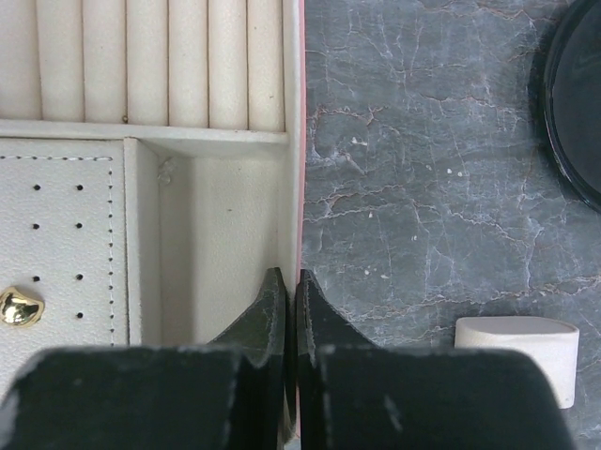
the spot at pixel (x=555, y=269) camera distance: 234 millimeters
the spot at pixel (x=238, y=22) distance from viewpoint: 122 millimeters
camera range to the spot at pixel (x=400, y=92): 210 millimeters
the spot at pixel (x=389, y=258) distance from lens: 214 millimeters
